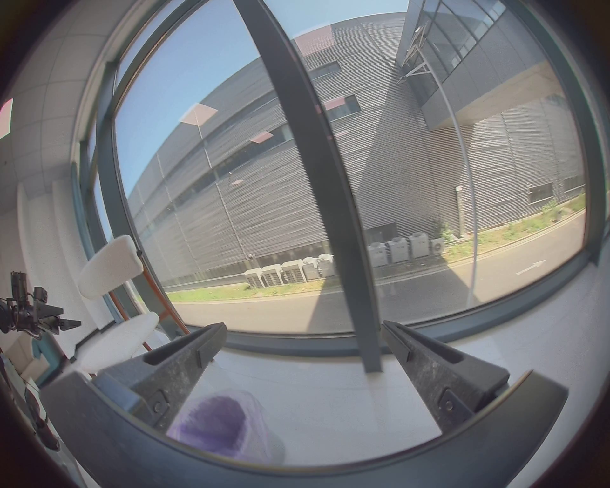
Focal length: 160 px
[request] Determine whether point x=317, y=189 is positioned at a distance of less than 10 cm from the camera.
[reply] no
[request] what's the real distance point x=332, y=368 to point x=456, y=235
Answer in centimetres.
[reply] 61.8 cm
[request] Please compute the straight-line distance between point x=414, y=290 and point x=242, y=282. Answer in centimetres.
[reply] 68.9 cm
